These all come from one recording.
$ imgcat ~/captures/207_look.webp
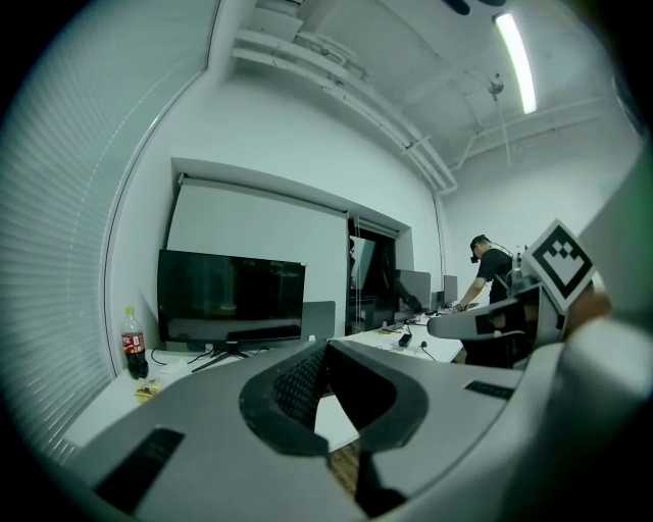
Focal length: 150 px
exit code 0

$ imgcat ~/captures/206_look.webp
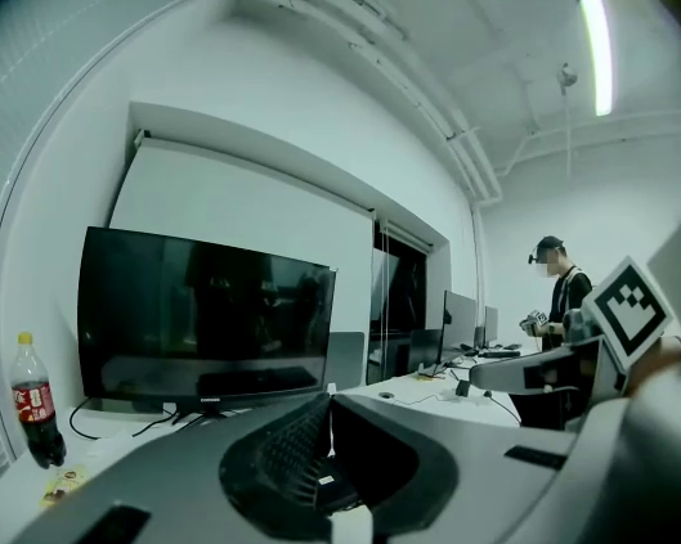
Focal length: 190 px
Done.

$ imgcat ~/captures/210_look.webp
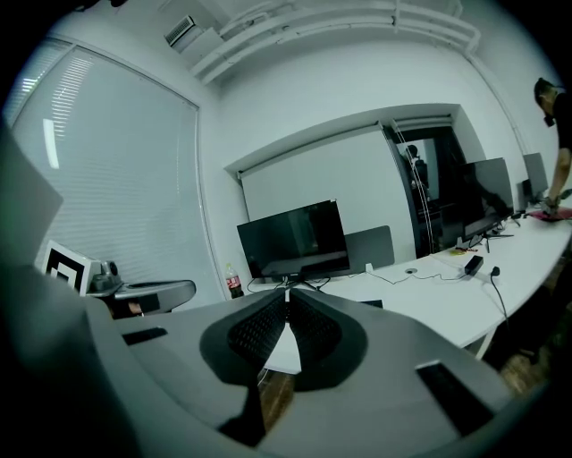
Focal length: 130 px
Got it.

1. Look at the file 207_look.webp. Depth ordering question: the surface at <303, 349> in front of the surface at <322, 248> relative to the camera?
yes
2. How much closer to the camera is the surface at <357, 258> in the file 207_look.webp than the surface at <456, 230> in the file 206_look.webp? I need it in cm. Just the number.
34.3
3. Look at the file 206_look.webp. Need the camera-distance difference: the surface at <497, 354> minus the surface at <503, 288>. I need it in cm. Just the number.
-86.5
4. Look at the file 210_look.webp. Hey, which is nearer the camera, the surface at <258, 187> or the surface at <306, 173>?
surface at <306, 173>
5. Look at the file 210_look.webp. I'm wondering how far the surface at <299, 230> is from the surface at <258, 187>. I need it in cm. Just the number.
68.8
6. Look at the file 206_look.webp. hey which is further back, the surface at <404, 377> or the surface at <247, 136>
surface at <404, 377>
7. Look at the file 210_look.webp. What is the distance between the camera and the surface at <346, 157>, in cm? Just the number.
91.7
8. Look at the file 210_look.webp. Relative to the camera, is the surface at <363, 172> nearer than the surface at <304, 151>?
yes
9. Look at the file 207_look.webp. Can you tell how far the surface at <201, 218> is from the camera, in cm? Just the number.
78.8
